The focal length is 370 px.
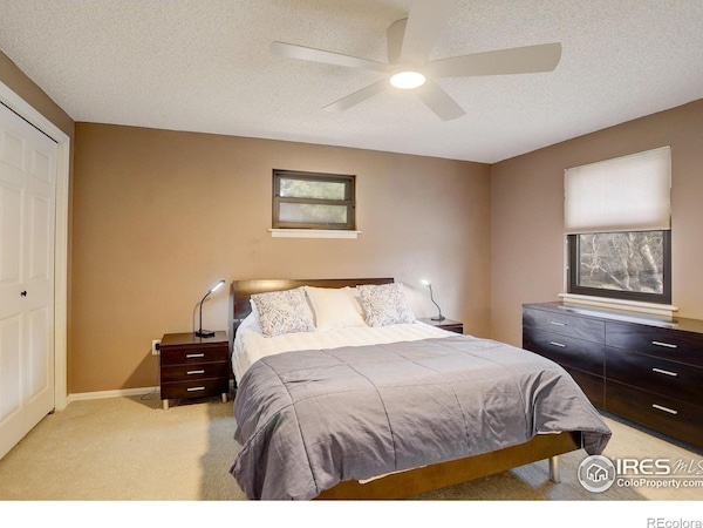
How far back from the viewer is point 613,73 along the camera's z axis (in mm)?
2365

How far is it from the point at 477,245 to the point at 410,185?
115 cm

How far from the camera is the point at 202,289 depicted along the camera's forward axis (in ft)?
11.4

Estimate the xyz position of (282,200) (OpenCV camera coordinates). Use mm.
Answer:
(-699, -651, 3790)

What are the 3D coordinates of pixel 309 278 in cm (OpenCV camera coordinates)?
(-43, 15, 384)

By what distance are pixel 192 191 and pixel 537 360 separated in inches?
123

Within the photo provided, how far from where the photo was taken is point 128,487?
200cm

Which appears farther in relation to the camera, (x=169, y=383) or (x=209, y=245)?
(x=209, y=245)

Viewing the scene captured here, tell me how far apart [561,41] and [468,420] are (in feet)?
6.73

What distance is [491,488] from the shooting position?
200 cm

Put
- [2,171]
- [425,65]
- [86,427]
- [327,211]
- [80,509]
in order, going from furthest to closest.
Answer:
1. [327,211]
2. [86,427]
3. [2,171]
4. [425,65]
5. [80,509]

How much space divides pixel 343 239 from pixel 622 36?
8.78 feet

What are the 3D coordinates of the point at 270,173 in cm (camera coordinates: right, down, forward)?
(-81, -90, 370)

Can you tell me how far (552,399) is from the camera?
2.00 meters

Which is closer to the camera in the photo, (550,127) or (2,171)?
(2,171)

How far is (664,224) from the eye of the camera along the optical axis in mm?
2973

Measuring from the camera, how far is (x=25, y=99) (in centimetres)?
236

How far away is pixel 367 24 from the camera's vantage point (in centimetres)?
189

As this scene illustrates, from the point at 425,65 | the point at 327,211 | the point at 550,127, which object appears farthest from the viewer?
the point at 327,211

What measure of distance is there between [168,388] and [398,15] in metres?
3.00

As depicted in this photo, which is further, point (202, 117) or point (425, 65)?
point (202, 117)

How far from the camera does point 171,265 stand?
3.41 metres

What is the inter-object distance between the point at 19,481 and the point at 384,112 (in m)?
3.35
